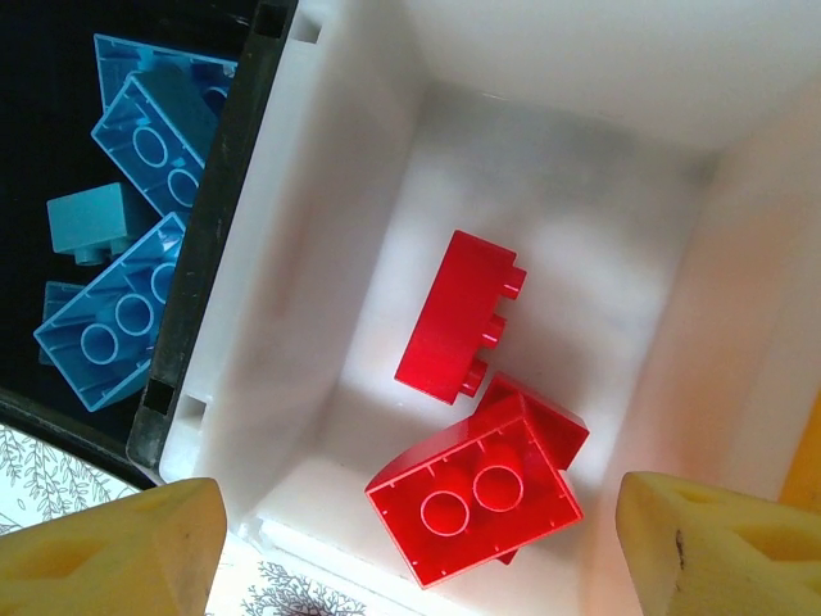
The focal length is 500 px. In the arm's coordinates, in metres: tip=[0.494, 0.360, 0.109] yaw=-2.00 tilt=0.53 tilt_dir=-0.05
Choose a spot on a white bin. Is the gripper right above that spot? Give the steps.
White bin: pixel (321, 193)
Where the gripper would land: (451, 450)
Error right in the picture ≈ -0.029 m
Error up in the picture ≈ 0.066 m
Picture right, in the arm's axes = (cos(yaw), sin(yaw)) = (cos(-2.00), sin(-2.00)) = (-0.416, -0.909)
Picture up, in the arm's axes = (-sin(yaw), cos(yaw)) = (0.909, -0.416)
Move = error right * picture right + error up * picture up = -0.029 * (-0.416, -0.909) + 0.066 * (0.909, -0.416) = (0.072, -0.001) m
Goal = tip + move = (0.494, 0.360) + (0.072, -0.001) = (0.566, 0.359) m
Length of the move = sqrt(0.072^2 + (-0.001)^2) = 0.072 m
Lined up (within 0.02 m)? 0.072 >= 0.02, so no
